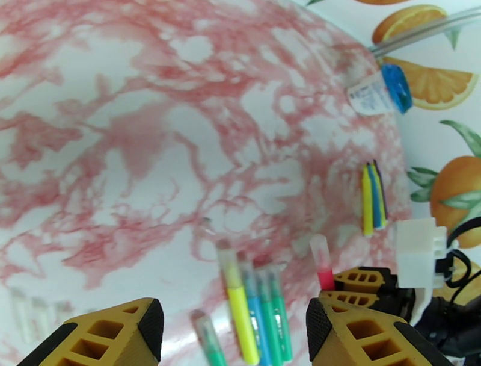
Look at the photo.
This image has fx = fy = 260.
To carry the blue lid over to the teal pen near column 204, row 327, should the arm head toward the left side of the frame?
yes
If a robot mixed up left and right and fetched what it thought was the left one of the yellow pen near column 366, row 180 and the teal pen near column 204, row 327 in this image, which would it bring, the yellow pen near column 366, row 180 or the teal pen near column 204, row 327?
the yellow pen
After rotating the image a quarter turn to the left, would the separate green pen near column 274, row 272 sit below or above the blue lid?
below
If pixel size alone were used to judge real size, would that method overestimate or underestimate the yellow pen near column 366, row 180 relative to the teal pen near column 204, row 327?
underestimate
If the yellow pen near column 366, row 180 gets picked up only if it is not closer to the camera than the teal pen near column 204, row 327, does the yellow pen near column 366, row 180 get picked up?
yes
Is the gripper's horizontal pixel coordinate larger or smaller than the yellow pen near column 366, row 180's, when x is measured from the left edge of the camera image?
smaller
